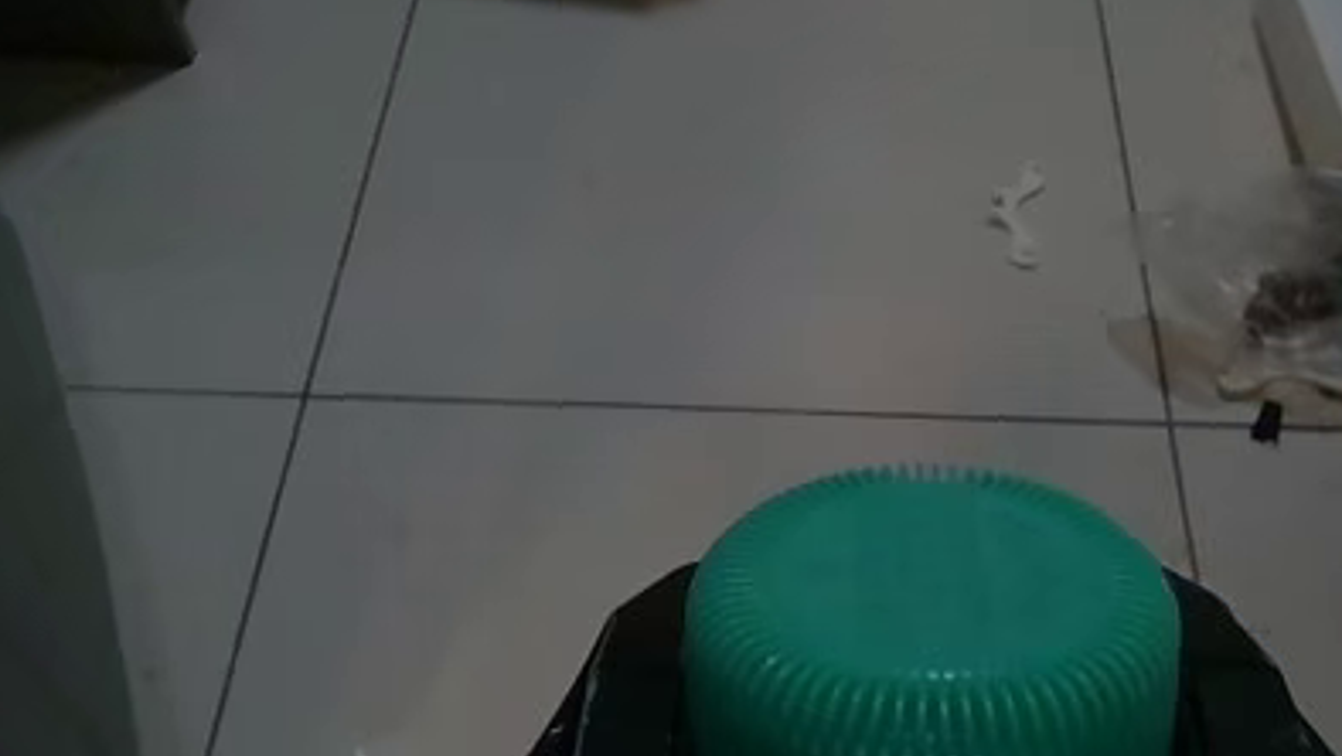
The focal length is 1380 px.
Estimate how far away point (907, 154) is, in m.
1.044
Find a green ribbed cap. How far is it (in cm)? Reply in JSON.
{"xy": [934, 655], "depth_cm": 6.7}
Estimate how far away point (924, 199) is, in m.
1.021
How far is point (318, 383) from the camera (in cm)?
91.0
